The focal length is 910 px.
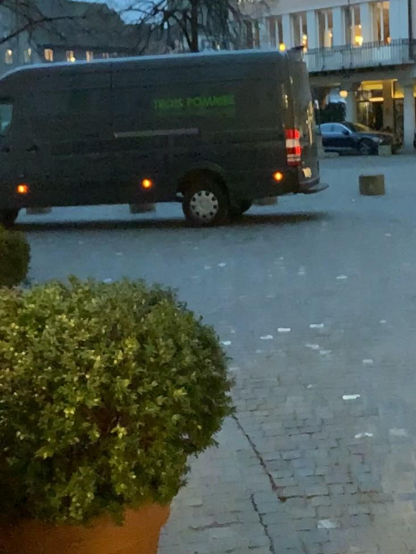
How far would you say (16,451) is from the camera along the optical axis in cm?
218

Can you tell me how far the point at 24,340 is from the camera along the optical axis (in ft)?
7.41

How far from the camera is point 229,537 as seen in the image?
10.8 feet

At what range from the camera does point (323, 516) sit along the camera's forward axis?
3.40 metres

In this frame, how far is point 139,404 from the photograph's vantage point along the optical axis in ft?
7.36
